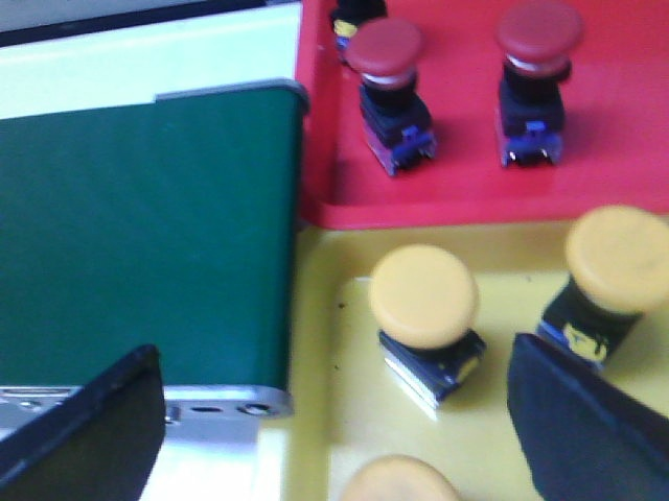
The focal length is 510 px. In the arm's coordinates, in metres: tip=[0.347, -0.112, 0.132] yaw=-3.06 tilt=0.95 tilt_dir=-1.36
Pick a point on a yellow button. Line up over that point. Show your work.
Yellow button: pixel (423, 292)
Going straight down, the gripper lands at: (396, 472)
Gap right in the image ~ 0.021 m
Gap up in the image ~ 0.044 m
Image right, in the arm's axes = (cos(yaw), sin(yaw)) = (cos(-3.06), sin(-3.06)) = (-0.997, -0.082)
Image up, in the arm's axes = (-sin(yaw), cos(yaw)) = (0.082, -0.997)
Move = gap right * image right + gap up * image up = 0.021 * (-0.997, -0.082) + 0.044 * (0.082, -0.997) = (-0.017, -0.046) m
Target = tip + move = (0.347, -0.112) + (-0.017, -0.046) = (0.330, -0.158) m
Length of the move = sqrt((-0.017)**2 + (-0.046)**2) = 0.049 m
Lined up before the move (within 0.02 m)? 0.049 >= 0.02, so no
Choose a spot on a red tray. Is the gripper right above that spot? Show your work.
Red tray: pixel (617, 93)
Going straight down, the gripper lands at: (396, 472)
Gap right in the image ~ 0.146 m
Gap up in the image ~ 0.201 m
Image right, in the arm's axes = (cos(yaw), sin(yaw)) = (cos(-3.06), sin(-3.06)) = (-0.997, -0.082)
Image up, in the arm's axes = (-sin(yaw), cos(yaw)) = (0.082, -0.997)
Move = gap right * image right + gap up * image up = 0.146 * (-0.997, -0.082) + 0.201 * (0.082, -0.997) = (-0.129, -0.212) m
Target = tip + move = (0.347, -0.112) + (-0.129, -0.212) = (0.218, -0.324) m
Length of the move = sqrt((-0.129)**2 + (-0.212)**2) = 0.248 m
Lined up (within 0.02 m)? 0.248 >= 0.02, so no
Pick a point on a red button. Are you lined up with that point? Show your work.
Red button: pixel (387, 46)
Going straight down, the gripper lands at: (396, 472)
Gap right in the image ~ 0.016 m
Gap up in the image ~ 0.175 m
Image right, in the arm's axes = (cos(yaw), sin(yaw)) = (cos(-3.06), sin(-3.06)) = (-0.997, -0.082)
Image up, in the arm's axes = (-sin(yaw), cos(yaw)) = (0.082, -0.997)
Move = gap right * image right + gap up * image up = 0.016 * (-0.997, -0.082) + 0.175 * (0.082, -0.997) = (-0.002, -0.176) m
Target = tip + move = (0.347, -0.112) + (-0.002, -0.176) = (0.345, -0.288) m
Length of the move = sqrt((-0.002)**2 + (-0.176)**2) = 0.176 m
Lined up (within 0.02 m)? 0.176 >= 0.02, so no
